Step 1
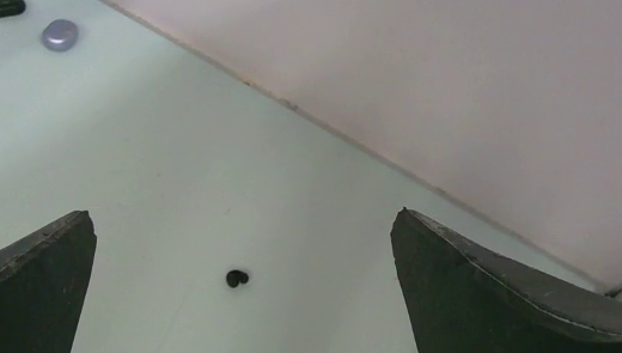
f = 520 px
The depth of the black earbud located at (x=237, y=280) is 23.7 inches.
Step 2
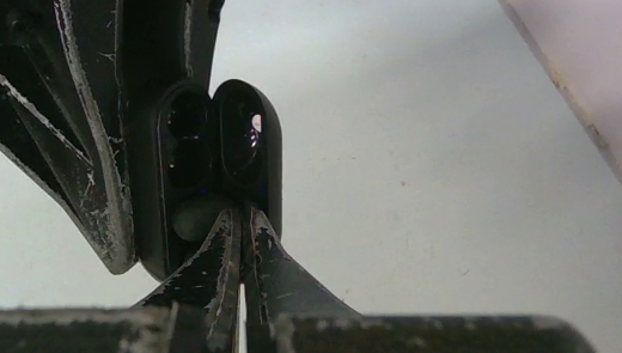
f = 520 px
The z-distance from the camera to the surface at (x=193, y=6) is 6.1 inches.
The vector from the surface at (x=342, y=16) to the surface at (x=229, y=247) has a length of 19.9 inches.
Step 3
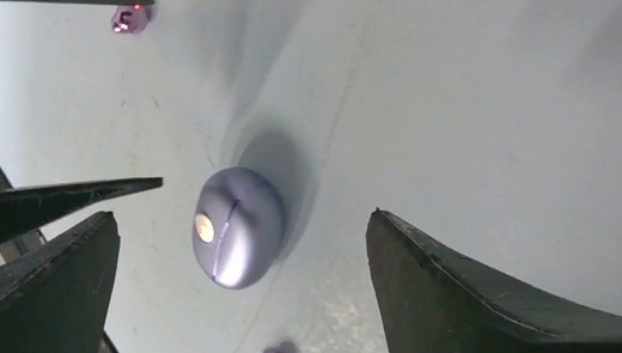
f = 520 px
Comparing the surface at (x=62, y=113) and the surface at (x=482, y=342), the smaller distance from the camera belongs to the surface at (x=482, y=342).
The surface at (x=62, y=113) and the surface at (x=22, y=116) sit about 3.5 inches from each other.
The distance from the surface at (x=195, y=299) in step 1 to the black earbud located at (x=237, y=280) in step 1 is 2.2 inches.
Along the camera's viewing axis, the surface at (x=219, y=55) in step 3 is 9.8 inches out.
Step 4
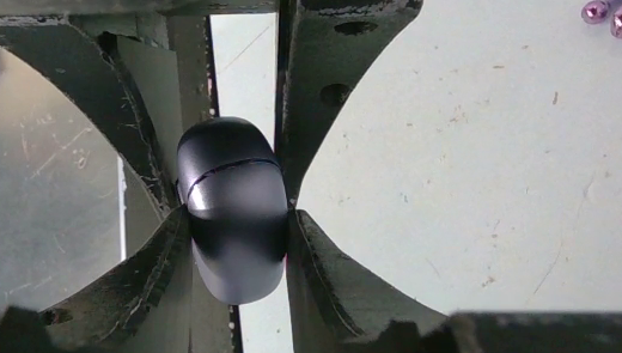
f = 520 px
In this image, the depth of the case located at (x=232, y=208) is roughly 5.1 inches.
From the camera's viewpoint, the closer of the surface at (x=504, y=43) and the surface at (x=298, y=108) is the surface at (x=298, y=108).
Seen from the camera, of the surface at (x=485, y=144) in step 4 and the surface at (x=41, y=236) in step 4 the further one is the surface at (x=41, y=236) in step 4.
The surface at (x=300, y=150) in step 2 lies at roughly 20.1 inches from the camera.
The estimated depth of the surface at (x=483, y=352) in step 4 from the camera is 1.4 inches.
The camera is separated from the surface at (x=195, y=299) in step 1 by 22.5 inches.
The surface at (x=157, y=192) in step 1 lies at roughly 25.5 inches from the camera.
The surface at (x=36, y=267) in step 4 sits 21.4 inches from the camera.
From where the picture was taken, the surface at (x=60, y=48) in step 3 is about 13.9 inches away.
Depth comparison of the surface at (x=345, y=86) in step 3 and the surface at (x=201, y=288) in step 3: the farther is the surface at (x=201, y=288) in step 3.
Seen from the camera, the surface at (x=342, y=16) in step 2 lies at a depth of 22.6 inches.
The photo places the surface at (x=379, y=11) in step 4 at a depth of 3.5 inches.
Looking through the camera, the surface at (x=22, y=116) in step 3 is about 17.0 inches away.
